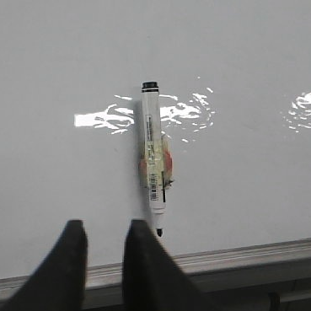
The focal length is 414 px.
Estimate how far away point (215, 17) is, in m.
0.40
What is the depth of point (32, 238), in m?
0.37
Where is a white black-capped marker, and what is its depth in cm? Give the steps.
Location: (152, 158)
Endpoints: (149, 82), (158, 235)
Size in the image = √((158 - 149)² + (235 - 82)²) = 153 px
Physical size ≈ 13.5 cm
Distance from the camera = focal length · physical size / size in the image = 414 · 13.5 / 153 = 36.5 cm
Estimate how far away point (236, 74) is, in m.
0.40
